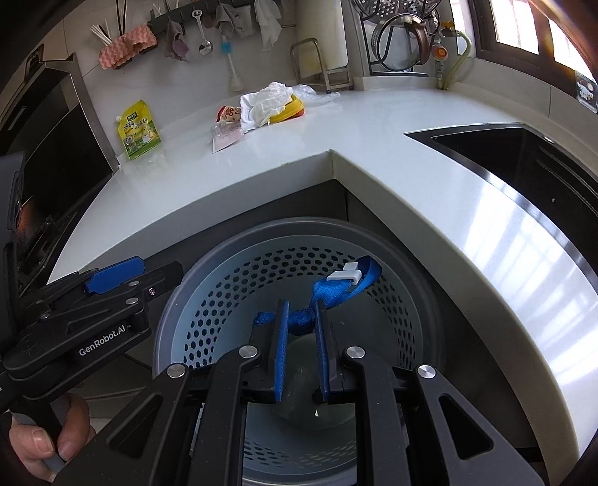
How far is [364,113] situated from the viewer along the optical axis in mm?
304

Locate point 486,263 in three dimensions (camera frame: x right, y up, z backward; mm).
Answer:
(105, -5, -98)

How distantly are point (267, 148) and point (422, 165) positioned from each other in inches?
7.03

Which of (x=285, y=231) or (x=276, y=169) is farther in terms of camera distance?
(x=285, y=231)

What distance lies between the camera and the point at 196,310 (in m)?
0.246

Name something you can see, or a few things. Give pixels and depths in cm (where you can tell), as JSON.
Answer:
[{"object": "white clip", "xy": [346, 276], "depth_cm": 14.3}, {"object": "knotted blue strap", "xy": [299, 320], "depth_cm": 12.7}, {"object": "dark sink", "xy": [523, 168]}, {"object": "round grey bin", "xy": [176, 307], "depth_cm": 21.9}]

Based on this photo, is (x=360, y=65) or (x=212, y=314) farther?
(x=360, y=65)

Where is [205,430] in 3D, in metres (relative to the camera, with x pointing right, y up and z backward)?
(-0.024, -0.045, -0.042)

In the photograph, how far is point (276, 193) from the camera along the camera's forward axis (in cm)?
23.7

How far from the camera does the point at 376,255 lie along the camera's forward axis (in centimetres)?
21.9

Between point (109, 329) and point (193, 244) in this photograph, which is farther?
point (193, 244)

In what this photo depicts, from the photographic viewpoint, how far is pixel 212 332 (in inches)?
10.73

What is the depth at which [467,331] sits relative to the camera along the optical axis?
0.127 meters

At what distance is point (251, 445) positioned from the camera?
0.184m

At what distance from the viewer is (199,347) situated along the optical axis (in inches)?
9.68

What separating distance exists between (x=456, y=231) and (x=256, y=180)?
183mm

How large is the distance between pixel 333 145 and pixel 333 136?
0.099 feet

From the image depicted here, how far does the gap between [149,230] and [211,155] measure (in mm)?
151
